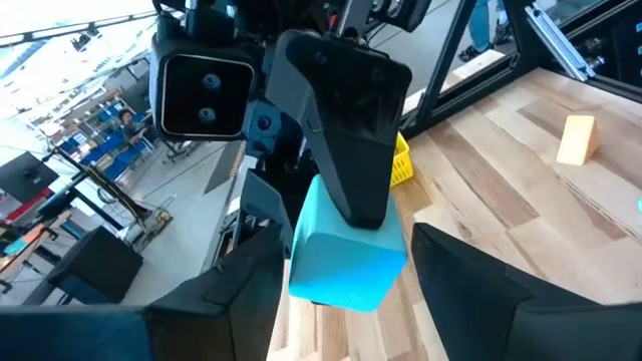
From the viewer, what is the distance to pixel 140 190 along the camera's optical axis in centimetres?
546.7

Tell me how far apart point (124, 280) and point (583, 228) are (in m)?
4.103

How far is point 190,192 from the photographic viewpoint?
4.788 meters

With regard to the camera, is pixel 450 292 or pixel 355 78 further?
pixel 355 78

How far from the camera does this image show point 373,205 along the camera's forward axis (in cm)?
9.4

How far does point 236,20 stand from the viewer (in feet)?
0.493

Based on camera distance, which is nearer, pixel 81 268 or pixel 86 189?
pixel 81 268

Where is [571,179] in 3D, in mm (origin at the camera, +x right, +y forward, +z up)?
(297, 385, 4)

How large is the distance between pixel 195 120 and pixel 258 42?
0.048 metres

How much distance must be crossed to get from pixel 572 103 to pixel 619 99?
0.054 meters

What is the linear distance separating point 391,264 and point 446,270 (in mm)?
16

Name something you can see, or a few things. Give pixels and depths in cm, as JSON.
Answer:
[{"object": "block", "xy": [346, 251], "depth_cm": 9.2}]

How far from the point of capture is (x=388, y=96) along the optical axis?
0.118 meters

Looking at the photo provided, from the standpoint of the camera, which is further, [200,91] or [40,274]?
[40,274]

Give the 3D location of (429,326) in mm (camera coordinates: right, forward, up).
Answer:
(115, 350, -155)

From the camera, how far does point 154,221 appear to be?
446.1 centimetres

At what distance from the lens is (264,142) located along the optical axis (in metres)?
0.169

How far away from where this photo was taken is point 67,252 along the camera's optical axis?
3.460 m
